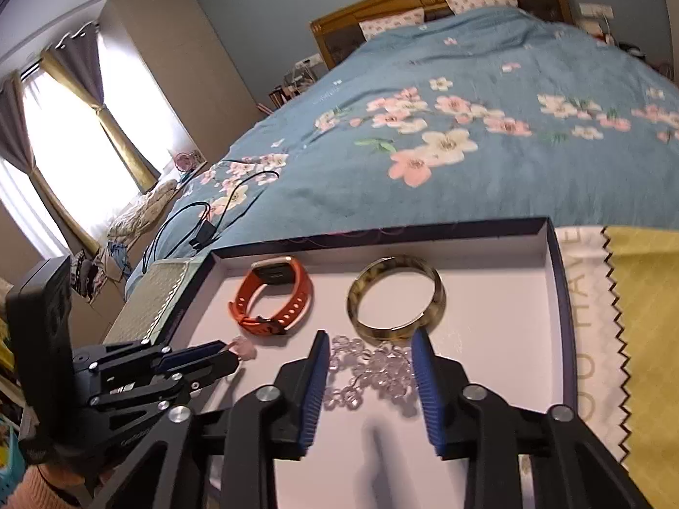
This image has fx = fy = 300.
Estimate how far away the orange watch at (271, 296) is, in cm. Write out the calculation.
Real size ≈ 6.4 cm
Endpoints: (250, 333), (294, 258)
Apparent size = √((294 − 250)² + (333 − 258)²) = 87 px
Distance from the camera = focal length × real size / apparent size = 300 × 6.4 / 87 = 22.1 cm
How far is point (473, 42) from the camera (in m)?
1.026
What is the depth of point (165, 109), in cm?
172.0
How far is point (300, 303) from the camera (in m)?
0.205
